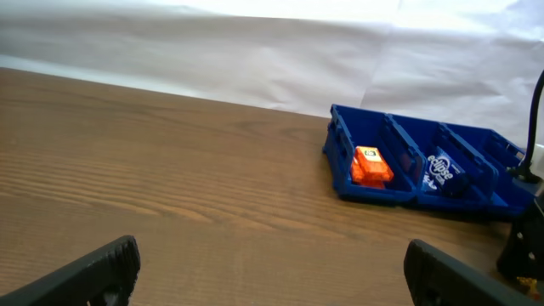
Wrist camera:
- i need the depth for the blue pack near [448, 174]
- 40.3 cm
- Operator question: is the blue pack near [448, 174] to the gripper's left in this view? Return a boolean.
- false
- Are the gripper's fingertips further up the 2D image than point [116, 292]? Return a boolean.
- true
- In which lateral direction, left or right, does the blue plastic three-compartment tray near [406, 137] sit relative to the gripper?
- right
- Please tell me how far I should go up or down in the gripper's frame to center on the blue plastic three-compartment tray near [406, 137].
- down by 8.4 cm
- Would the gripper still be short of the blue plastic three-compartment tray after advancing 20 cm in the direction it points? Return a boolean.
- true
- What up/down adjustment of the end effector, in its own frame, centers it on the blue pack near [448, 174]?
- down by 13.4 cm
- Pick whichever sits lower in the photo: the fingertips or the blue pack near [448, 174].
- the fingertips
